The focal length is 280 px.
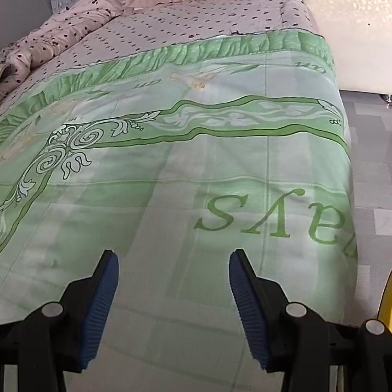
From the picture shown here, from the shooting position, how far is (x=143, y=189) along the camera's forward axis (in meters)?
0.365

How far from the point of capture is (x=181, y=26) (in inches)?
36.78

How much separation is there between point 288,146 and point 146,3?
1494 millimetres

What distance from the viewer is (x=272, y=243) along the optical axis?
26.3 centimetres

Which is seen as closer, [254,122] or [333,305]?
[333,305]

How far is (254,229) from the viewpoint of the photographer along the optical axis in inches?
10.96

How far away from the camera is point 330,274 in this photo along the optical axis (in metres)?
0.234

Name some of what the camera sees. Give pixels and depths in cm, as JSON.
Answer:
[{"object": "white nightstand", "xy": [351, 25], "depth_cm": 84.3}, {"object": "bed", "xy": [127, 181], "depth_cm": 38.8}]

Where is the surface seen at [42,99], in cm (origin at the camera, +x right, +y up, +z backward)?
(-48.7, 30.7, -75.9)

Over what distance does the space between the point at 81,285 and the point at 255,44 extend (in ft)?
2.113

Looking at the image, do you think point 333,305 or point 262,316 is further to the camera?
point 333,305

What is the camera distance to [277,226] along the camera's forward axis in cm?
27.3

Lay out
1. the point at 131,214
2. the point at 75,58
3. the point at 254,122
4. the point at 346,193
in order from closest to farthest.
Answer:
the point at 346,193, the point at 131,214, the point at 254,122, the point at 75,58

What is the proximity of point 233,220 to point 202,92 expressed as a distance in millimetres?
290

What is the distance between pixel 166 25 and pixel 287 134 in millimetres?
942

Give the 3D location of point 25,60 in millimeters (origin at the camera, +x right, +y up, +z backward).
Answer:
(-777, 626, -1013)

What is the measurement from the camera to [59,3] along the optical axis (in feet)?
5.867

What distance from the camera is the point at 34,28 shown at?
178.1cm
